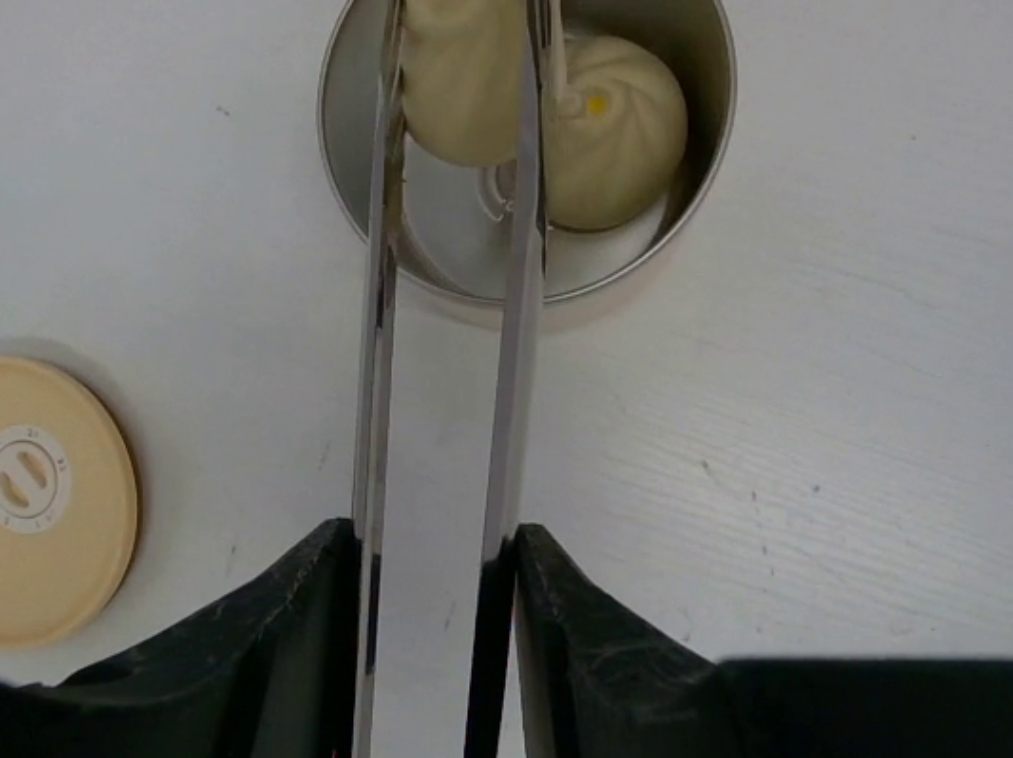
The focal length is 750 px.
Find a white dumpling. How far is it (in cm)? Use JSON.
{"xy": [464, 38], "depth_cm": 16.0}
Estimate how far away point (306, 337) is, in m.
0.282
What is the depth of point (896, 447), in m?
0.248
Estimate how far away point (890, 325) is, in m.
0.248
